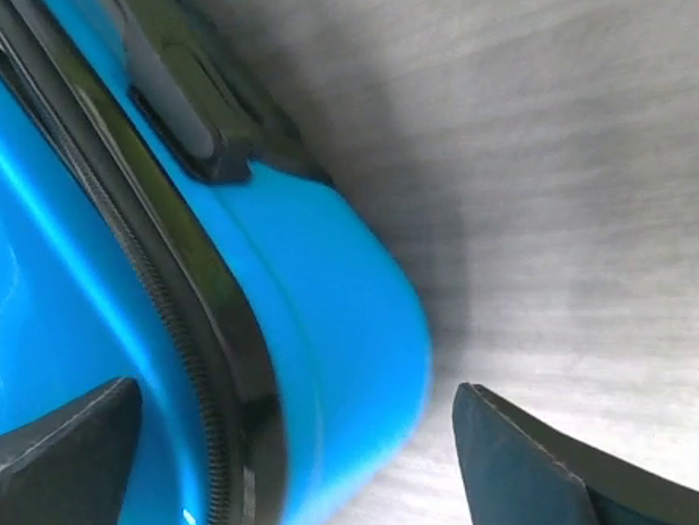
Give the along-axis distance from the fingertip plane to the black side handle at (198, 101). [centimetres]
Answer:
6.5 centimetres
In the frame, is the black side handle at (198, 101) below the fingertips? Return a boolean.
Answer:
false
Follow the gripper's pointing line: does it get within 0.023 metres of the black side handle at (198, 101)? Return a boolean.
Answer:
false
